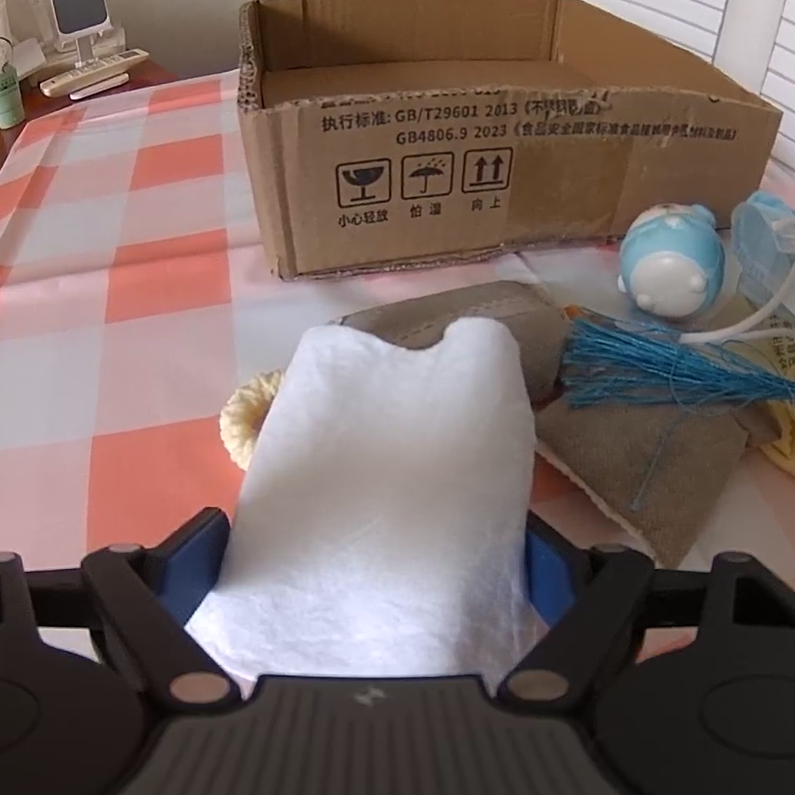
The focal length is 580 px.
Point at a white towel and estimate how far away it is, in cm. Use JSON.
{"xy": [377, 551], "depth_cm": 12.1}
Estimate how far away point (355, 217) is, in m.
0.214
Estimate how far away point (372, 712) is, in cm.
5.4
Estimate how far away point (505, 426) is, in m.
0.133
